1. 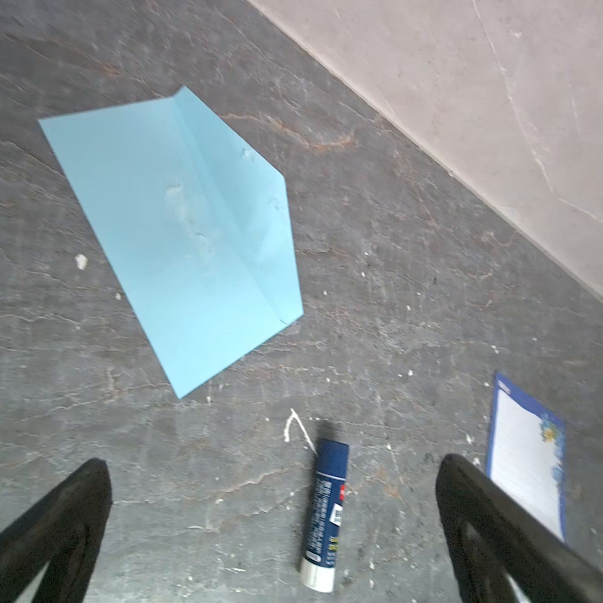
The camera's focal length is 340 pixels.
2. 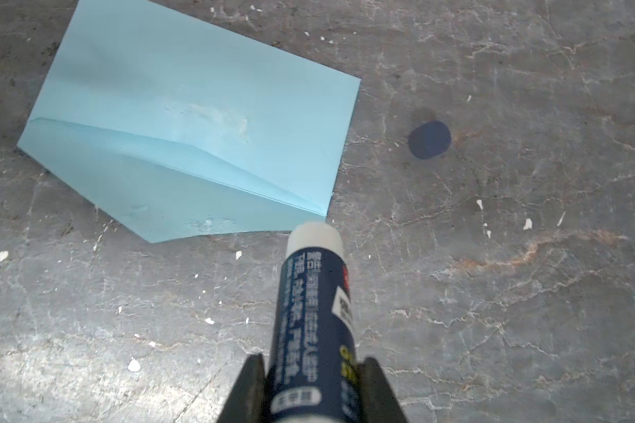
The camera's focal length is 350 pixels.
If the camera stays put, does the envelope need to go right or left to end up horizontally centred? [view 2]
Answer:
right
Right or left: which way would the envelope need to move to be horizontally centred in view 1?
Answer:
right
